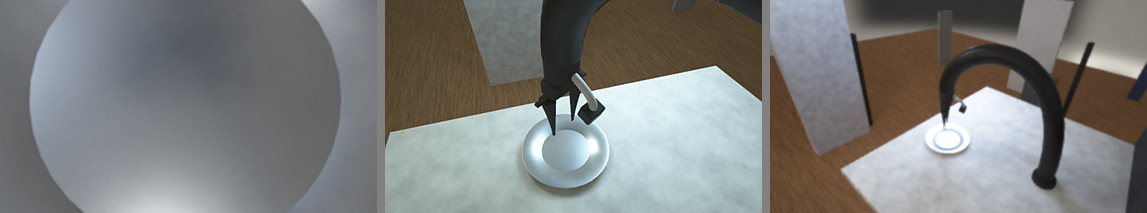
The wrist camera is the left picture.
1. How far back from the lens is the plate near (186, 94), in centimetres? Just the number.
16.9
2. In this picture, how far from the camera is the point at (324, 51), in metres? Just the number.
0.165
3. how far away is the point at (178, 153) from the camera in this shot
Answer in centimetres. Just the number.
17.6
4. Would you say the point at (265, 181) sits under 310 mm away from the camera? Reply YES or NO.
YES
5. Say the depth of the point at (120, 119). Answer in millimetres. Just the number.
172
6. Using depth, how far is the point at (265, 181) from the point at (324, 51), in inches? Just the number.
2.1
